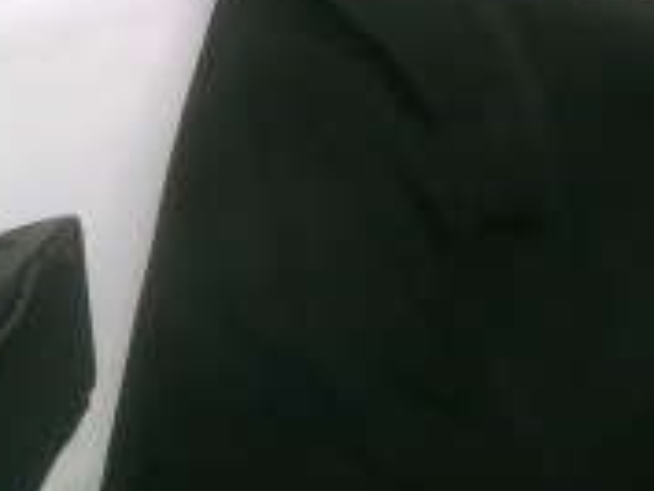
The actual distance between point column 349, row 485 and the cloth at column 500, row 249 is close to 6.4 cm.
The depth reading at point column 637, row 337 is 18.0 cm.
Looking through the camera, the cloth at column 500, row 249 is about 18.2 cm away.
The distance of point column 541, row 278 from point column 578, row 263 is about 1.1 cm.
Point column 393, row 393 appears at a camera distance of 16.3 cm.
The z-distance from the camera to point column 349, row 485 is 15.3 cm.
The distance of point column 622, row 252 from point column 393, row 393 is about 6.9 cm.
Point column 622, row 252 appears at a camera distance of 19.1 cm.
